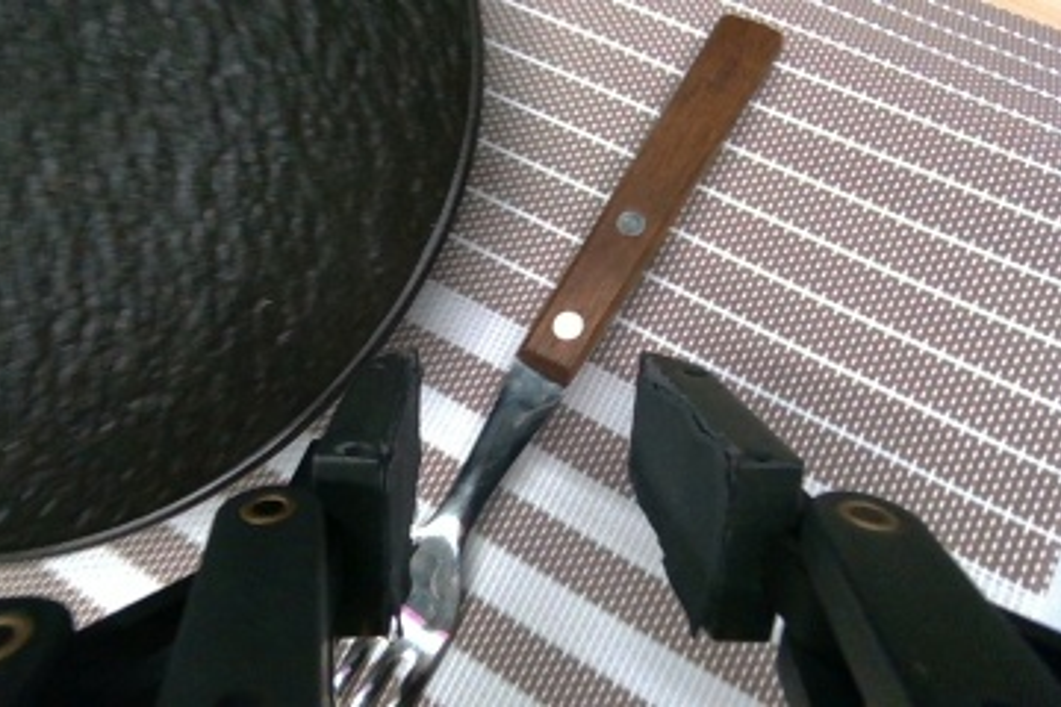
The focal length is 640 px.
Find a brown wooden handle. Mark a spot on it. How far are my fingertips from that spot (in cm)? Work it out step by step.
Where the fingertips would meet: pixel (515, 390), depth ≈ 11.2 cm
Brown wooden handle: pixel (729, 72), depth ≈ 14.9 cm
Forward = object depth − fingertip depth = 14.9 − 11.2 = 3.7 cm
Right of the fingertips ≈ 5.3 cm
Down from the fingertips ≈ -7.2 cm
Distance = √(forward² + right² + down²) = √(3.7² + 5.3² + (-7.2)²) = 9.7 cm
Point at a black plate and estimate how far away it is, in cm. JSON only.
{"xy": [154, 178], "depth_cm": 15.8}
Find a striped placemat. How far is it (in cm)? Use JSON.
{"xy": [867, 281], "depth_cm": 14.4}
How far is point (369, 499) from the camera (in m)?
0.071
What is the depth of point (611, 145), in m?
0.158
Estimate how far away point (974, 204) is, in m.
0.145
